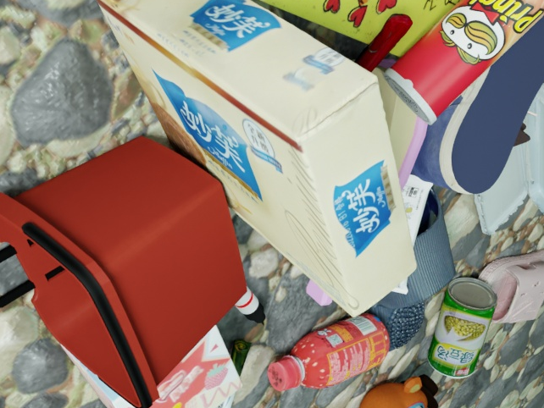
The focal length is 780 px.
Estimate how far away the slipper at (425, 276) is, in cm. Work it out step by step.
Edge pixels: (431, 187), (390, 348)
Real size across the view ≈ 17.9 cm
Apparent size = √((431 − 390)² + (348 − 187)²) = 166 px
Depth = focal length × real size ÷ apparent size = 780 × 17.9 ÷ 166 = 84.1 cm
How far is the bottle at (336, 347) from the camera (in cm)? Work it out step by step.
Edge pixels: (269, 380), (388, 333)
Real size across the view ≈ 13.3 cm
Apparent size = √((388 − 269)² + (380 − 333)²) = 128 px
Depth = focal length × real size ÷ apparent size = 780 × 13.3 ÷ 128 = 81.0 cm
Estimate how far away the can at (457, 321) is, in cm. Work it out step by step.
Edge pixels: (476, 277), (447, 376)
Real size across the view ≈ 13.3 cm
Apparent size = √((476 − 447)² + (376 − 277)²) = 103 px
Depth = focal length × real size ÷ apparent size = 780 × 13.3 ÷ 103 = 100.7 cm
